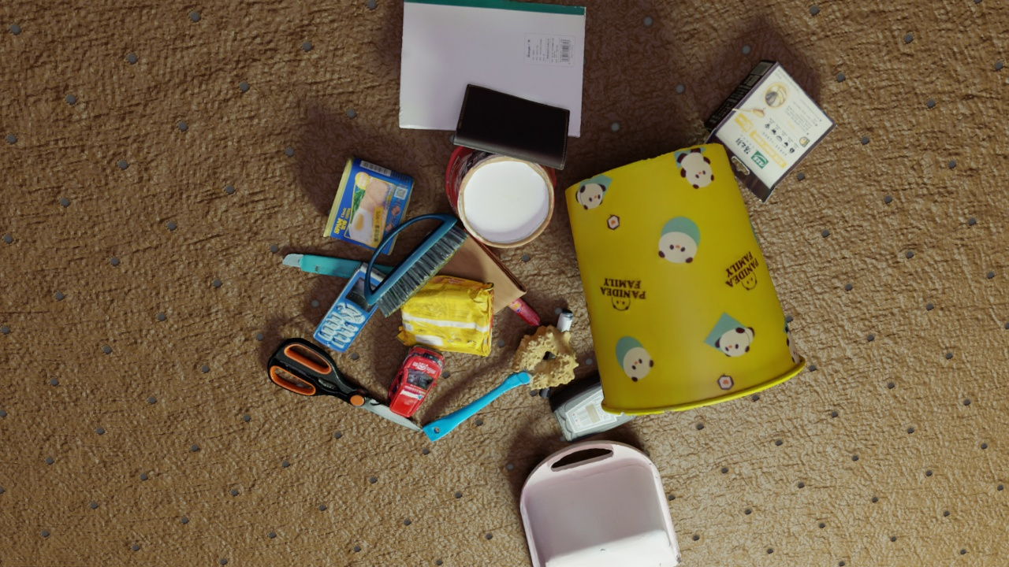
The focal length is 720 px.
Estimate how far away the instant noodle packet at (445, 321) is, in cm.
91.2
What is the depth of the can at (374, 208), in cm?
87.0
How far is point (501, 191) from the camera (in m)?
0.792
